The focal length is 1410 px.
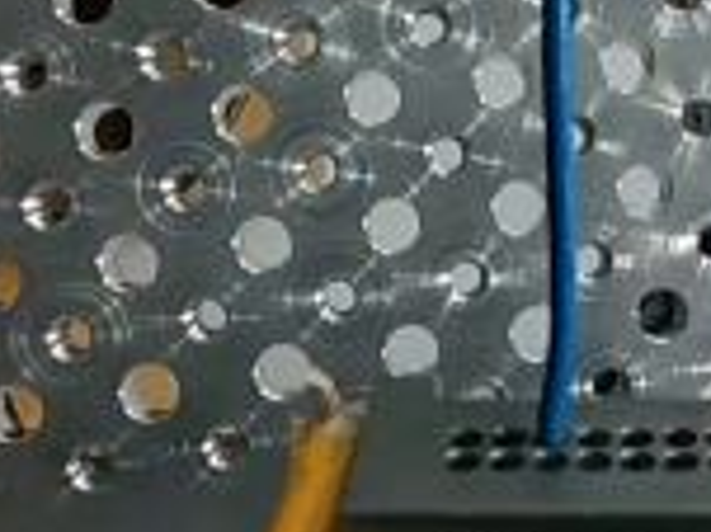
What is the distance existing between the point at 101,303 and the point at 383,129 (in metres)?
0.050

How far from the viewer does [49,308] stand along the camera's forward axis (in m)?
0.223

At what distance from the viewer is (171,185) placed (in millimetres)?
221

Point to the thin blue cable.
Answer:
(562,40)

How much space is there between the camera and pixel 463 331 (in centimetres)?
22.0

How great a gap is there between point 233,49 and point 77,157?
28 mm

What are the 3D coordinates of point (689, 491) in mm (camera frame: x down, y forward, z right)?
(17, 106, 25)

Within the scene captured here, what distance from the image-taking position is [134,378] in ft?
0.731

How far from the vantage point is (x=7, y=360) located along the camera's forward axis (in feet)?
0.733

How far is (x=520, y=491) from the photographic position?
0.356ft

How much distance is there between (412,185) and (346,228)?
0.012 metres

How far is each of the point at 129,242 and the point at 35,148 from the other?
0.064 ft

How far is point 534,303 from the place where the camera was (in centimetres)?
22.0

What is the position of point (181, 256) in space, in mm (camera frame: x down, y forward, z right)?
(-1, 222, -26)

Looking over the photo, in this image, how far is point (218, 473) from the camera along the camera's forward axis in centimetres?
22.3
